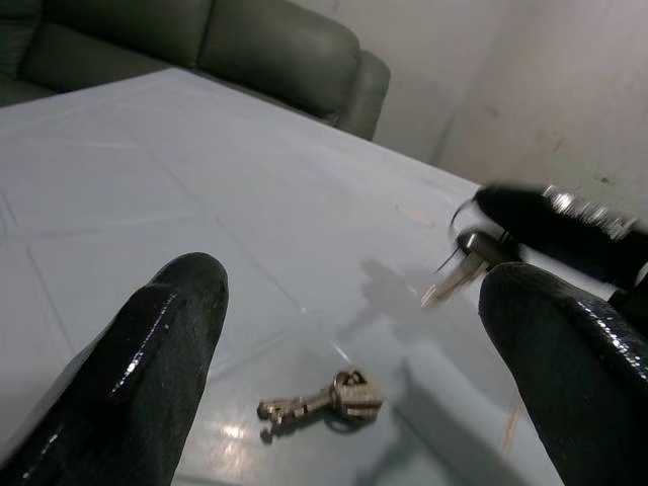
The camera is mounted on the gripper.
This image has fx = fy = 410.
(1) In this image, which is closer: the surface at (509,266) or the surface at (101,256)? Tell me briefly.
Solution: The surface at (509,266) is in front.
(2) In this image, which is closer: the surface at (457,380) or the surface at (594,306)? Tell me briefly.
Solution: The surface at (594,306) is in front.
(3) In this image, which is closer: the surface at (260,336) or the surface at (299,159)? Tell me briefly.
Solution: The surface at (260,336) is in front.
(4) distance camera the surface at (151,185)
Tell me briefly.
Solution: About 29.1 centimetres.
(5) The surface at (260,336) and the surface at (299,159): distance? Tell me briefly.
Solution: Close to 34.7 centimetres.
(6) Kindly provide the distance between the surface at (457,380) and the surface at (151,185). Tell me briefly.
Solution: About 23.6 centimetres apart.
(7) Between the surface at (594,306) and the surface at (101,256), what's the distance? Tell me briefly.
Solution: Around 20.4 centimetres, point to point.
